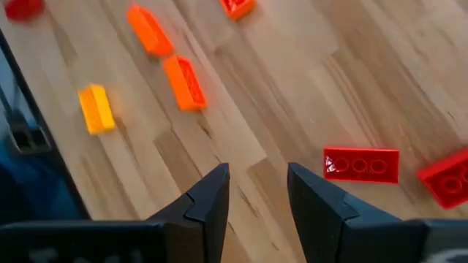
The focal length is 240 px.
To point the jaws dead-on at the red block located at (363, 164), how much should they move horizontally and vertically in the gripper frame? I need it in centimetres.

Go 10.5 centimetres to the right and 5.0 centimetres down.

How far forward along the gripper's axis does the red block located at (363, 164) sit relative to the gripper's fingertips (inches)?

Close to 4.0 inches.

